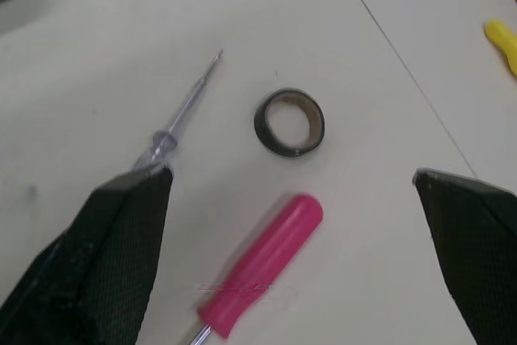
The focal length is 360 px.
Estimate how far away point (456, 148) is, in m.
0.293
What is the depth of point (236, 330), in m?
0.187
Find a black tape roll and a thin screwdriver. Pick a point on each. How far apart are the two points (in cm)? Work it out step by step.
Black tape roll: at (291, 96), depth: about 22.2 cm
Thin screwdriver: at (257, 269), depth: about 18.3 cm
Offset in the image plane: about 9.6 cm
Depth offset = 22.2 - 18.3 = 3.9 cm
Total distance = sqrt(offset in the image plane^2 + depth offset^2) = sqrt(9.6^2 + 3.9^2) = 10.4 cm
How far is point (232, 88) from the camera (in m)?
0.215
